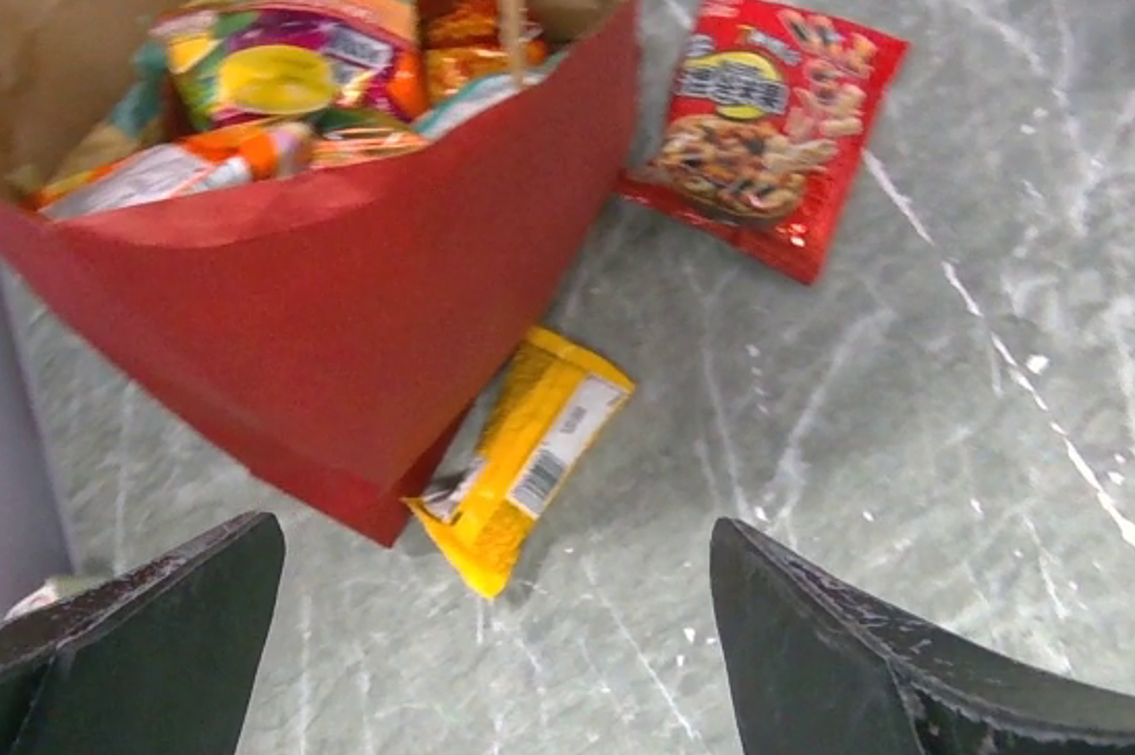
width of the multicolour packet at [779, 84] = 10 centimetres
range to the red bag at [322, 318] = 23 centimetres
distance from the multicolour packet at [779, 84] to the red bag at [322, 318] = 29 centimetres
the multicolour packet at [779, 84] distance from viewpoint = 40 centimetres
